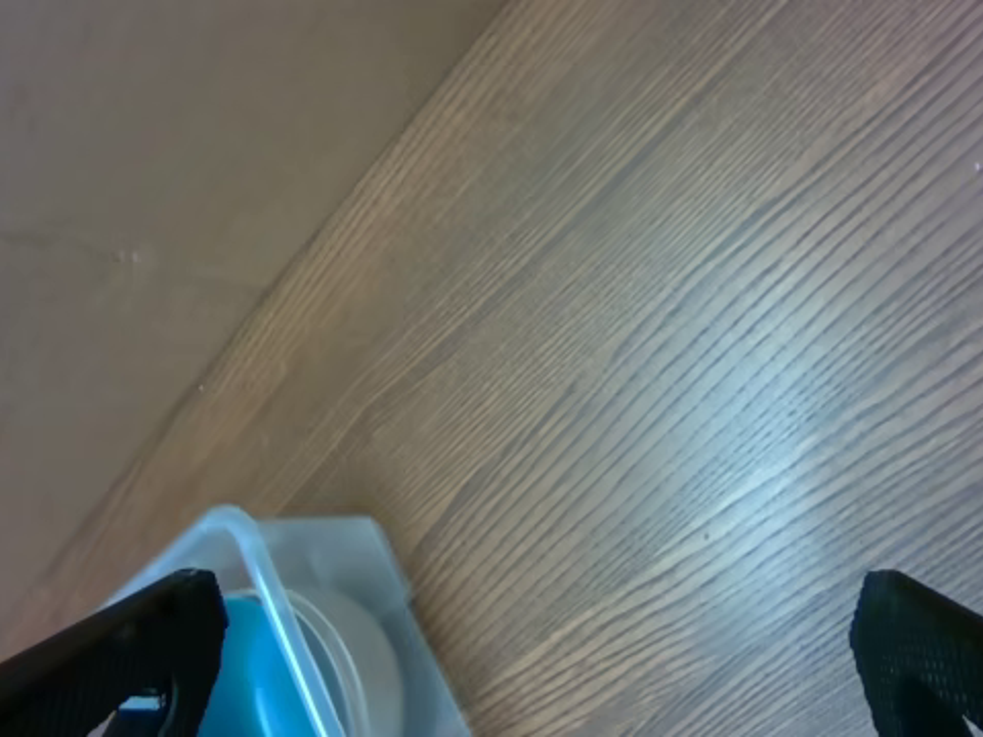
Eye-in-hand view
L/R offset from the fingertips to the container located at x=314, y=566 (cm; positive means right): -15
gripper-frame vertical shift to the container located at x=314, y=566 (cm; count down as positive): 25
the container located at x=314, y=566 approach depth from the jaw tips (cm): 29
